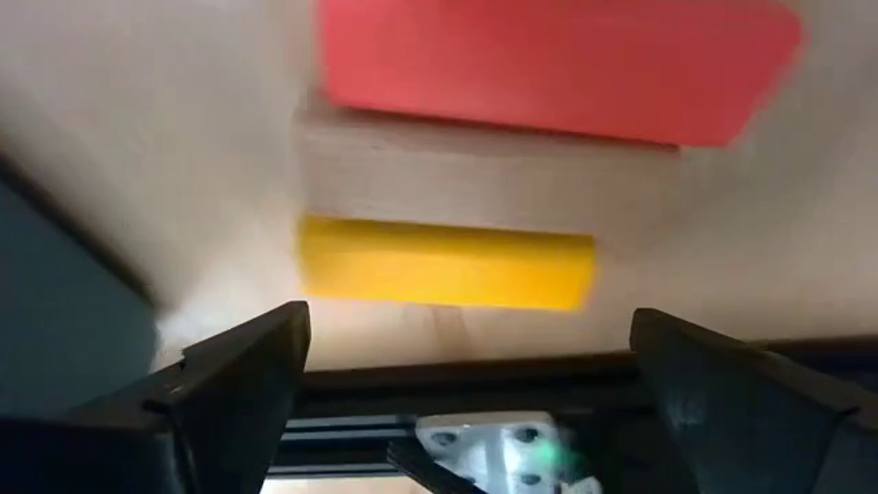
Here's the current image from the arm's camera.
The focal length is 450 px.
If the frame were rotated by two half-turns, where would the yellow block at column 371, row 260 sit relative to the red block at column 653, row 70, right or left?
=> left
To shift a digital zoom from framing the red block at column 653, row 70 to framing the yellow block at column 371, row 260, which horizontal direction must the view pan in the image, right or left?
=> left
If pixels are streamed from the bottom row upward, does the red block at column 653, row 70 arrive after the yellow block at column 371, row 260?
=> yes
